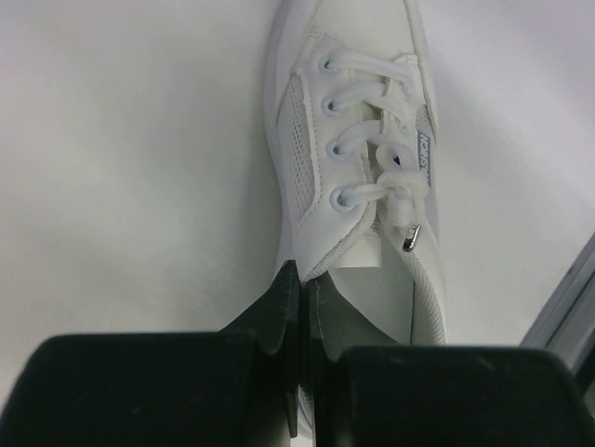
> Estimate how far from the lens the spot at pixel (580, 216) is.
0.248 meters
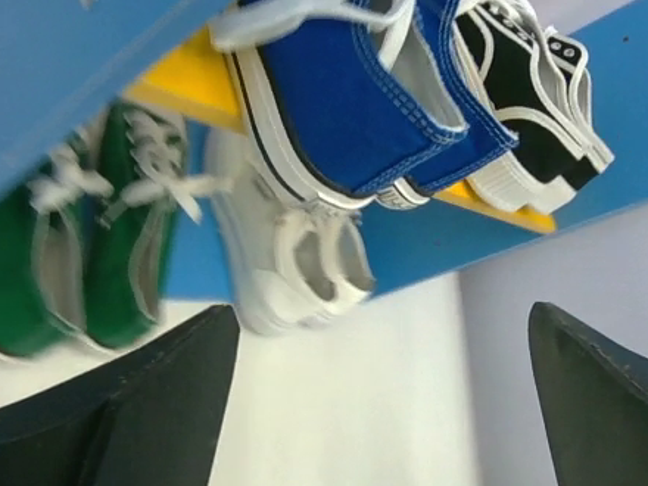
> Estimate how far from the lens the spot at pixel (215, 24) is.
0.226 meters
